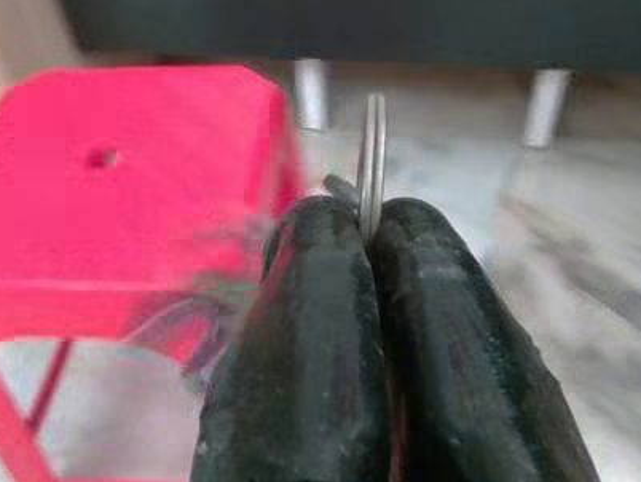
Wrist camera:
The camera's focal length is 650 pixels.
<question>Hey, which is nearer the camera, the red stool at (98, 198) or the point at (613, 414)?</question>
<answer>the red stool at (98, 198)</answer>
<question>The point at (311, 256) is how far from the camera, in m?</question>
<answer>0.07 metres</answer>
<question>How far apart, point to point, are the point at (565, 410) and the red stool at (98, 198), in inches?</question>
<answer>20 inches</answer>
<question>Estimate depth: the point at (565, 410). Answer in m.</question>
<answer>0.06 metres</answer>
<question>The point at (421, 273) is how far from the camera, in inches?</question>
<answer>3 inches</answer>
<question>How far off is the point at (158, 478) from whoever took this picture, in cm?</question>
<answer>81 centimetres</answer>
